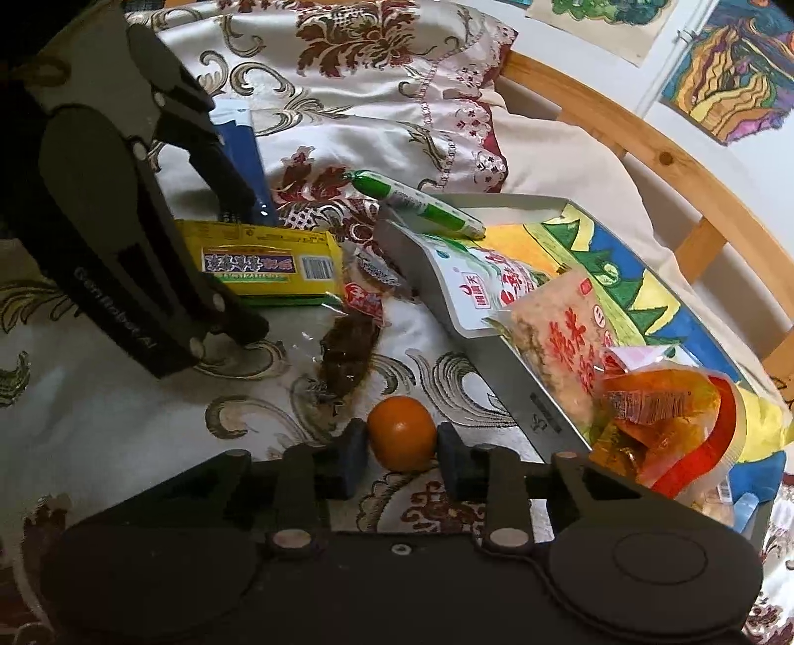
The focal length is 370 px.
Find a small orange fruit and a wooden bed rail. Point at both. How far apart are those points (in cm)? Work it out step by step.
Small orange fruit: at (401, 424), depth: about 14.9 cm
Wooden bed rail: at (693, 254), depth: about 35.4 cm
Gap in the image plane: about 40.0 cm
Depth gap = 35.4 - 14.9 = 20.5 cm
Total distance = sqrt(gap in the image plane^2 + depth gap^2) = sqrt(40.0^2 + 20.5^2) = 44.9 cm
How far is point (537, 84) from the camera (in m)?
0.460
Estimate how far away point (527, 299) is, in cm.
18.8
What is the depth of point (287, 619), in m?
0.038
